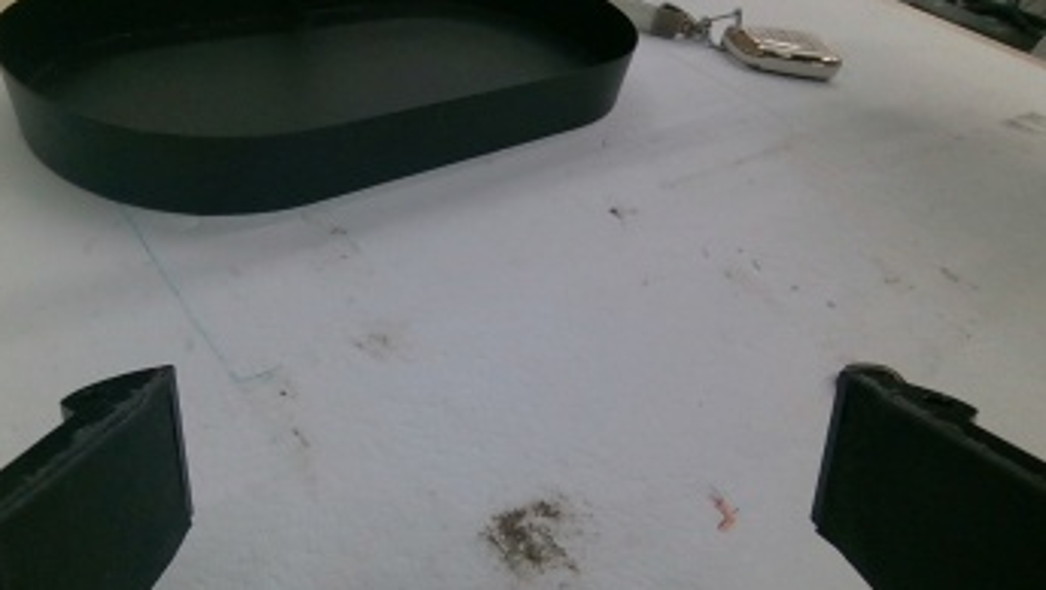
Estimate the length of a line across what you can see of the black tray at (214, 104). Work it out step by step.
Actual span ≈ 25.3 cm
Edges: (13, 103), (612, 103)
Apparent span = 612 − 13 = 599 px
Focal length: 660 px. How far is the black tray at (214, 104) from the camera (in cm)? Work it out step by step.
Distance = focal length × actual span / apparent span = 660 × 25.3 / 599 = 27.9 cm
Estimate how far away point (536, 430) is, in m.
0.189
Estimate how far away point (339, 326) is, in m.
0.205
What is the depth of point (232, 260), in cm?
21.9
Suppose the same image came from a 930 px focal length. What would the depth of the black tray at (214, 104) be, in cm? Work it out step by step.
Distance = focal length × actual span / apparent span = 930 × 25.3 / 599 = 39.3 cm
